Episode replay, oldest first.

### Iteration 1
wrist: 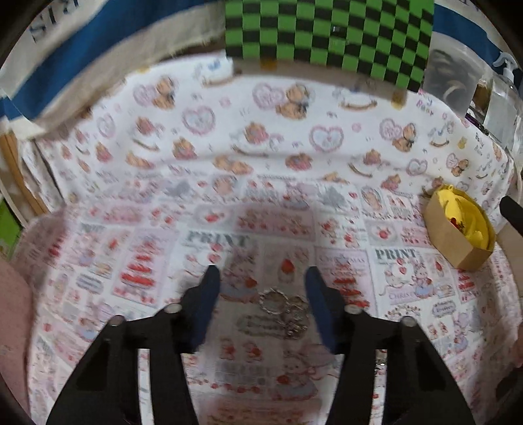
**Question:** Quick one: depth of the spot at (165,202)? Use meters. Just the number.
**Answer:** 0.204

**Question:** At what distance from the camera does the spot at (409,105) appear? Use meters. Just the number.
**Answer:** 0.142

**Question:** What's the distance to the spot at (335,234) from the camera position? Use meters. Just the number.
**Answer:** 0.182

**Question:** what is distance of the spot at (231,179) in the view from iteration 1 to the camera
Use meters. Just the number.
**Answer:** 0.227

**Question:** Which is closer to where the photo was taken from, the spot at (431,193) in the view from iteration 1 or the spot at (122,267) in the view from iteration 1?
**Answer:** spot at (122,267) in the view from iteration 1


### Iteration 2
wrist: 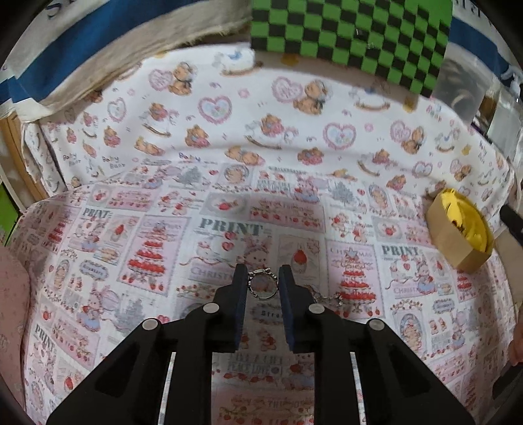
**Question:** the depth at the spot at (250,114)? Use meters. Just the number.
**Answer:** 0.185

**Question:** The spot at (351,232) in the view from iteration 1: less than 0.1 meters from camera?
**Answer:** nope

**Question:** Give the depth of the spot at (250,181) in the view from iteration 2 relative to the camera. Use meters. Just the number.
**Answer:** 0.214

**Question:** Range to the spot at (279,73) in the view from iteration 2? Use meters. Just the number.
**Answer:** 0.150

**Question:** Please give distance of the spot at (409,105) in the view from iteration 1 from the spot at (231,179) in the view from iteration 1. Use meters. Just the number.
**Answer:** 0.223

